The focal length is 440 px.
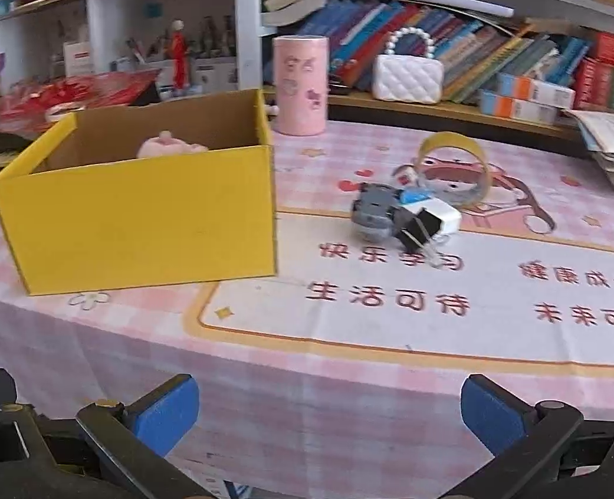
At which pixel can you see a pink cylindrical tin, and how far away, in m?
(301, 84), 0.671 m

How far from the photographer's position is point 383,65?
29.23 inches

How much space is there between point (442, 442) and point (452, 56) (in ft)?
2.354

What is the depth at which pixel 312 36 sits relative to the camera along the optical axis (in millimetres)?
665

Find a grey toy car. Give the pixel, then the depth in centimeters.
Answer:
(373, 210), 40.9 centimeters

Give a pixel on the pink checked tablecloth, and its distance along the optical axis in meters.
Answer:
(285, 390), 0.304 meters

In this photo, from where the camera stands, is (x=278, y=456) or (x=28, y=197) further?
(x=278, y=456)

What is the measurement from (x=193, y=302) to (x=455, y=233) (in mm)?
277

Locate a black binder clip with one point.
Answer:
(417,231)

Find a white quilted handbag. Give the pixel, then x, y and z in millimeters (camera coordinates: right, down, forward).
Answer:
[407,78], at (179, -315, 749)

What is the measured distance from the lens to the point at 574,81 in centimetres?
71.9

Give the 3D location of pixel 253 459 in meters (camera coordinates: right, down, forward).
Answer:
(-0.050, 0.189, 0.365)

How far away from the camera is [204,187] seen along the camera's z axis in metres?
0.330

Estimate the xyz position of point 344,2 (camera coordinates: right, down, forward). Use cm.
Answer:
(6.7, -48.5, 76.3)

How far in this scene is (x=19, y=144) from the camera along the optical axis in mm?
666

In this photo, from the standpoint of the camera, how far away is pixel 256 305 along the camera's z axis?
35.4 cm

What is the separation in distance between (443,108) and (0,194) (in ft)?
2.349

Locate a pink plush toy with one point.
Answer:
[170, 145]

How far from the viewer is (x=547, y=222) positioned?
482 millimetres

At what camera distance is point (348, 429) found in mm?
310

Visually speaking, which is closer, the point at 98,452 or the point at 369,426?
the point at 98,452

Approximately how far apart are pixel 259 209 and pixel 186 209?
0.058 meters

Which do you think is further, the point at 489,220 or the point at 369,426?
the point at 489,220
